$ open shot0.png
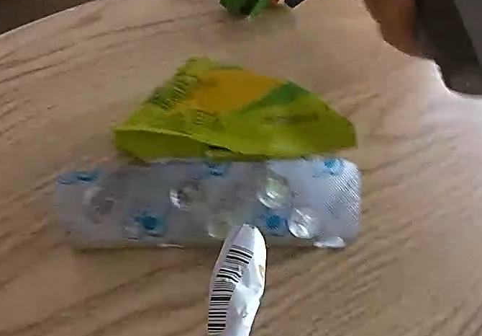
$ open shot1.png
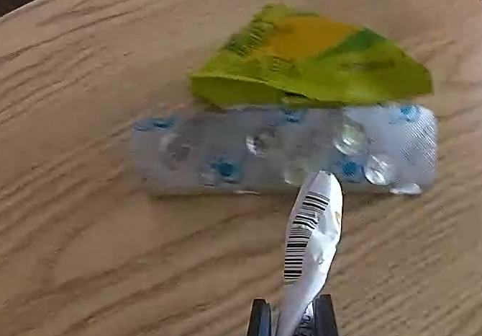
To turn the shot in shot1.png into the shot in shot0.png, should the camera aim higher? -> yes
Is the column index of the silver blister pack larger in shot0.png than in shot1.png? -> no
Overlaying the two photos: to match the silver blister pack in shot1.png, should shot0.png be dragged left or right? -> right
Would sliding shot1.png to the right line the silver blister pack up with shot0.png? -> no
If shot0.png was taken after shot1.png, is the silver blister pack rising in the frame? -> no
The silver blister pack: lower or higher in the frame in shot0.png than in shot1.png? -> lower
